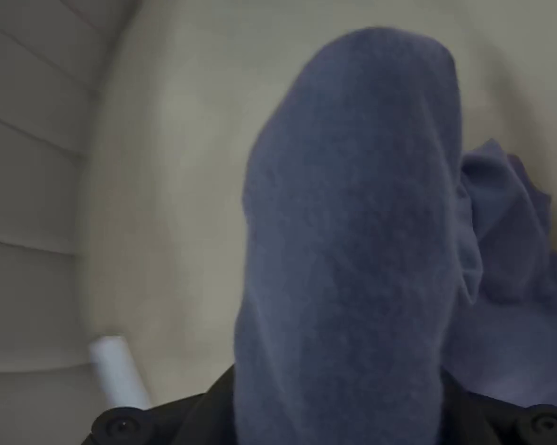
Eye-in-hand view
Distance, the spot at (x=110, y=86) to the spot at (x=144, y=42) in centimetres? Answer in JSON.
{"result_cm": 10.9}
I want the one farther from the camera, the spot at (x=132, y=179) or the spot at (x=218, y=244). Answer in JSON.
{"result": "spot at (x=132, y=179)"}
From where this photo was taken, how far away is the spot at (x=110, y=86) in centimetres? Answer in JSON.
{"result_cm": 44.3}
